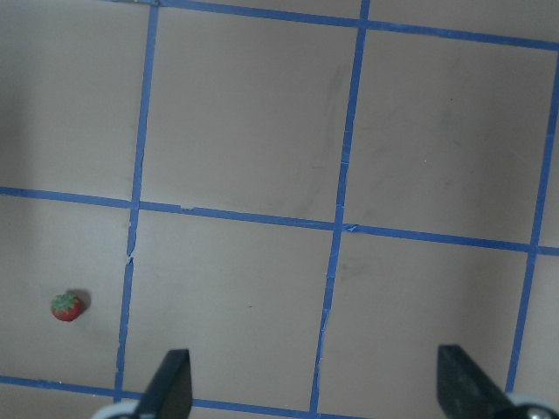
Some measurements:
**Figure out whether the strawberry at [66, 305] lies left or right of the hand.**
I'm going with left.

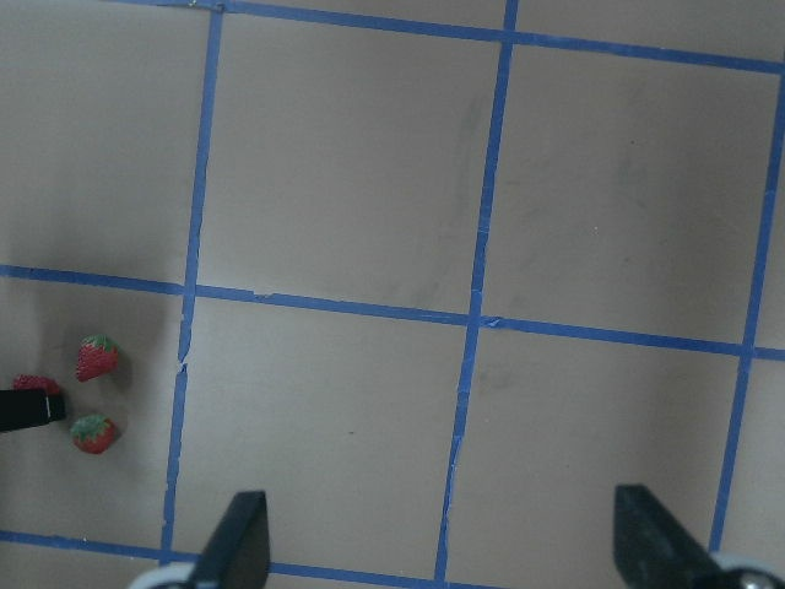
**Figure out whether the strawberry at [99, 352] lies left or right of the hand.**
I'm going with left.

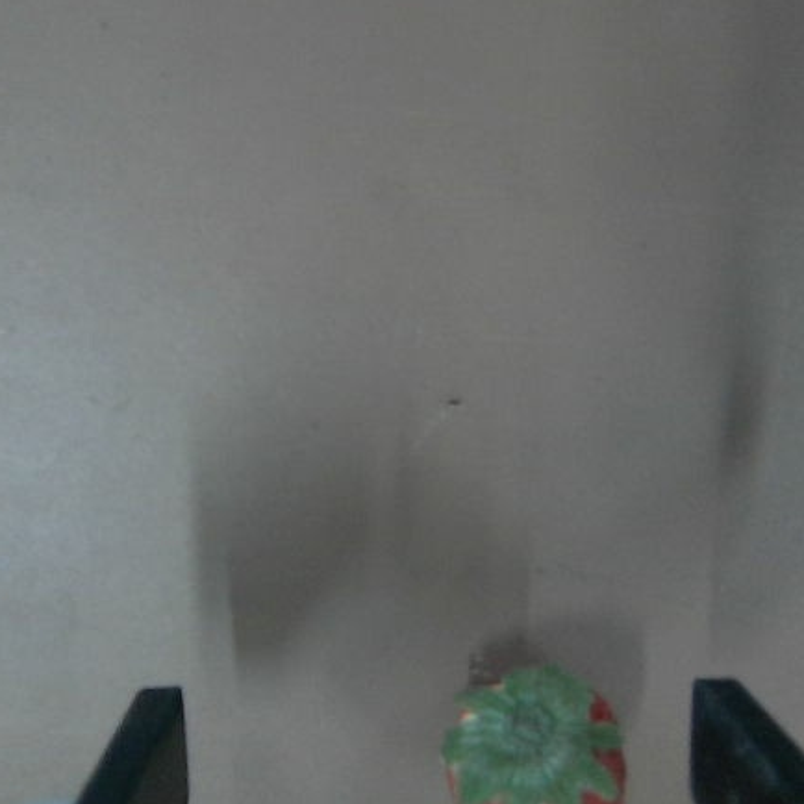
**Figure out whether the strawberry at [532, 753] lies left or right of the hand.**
I'm going with right.

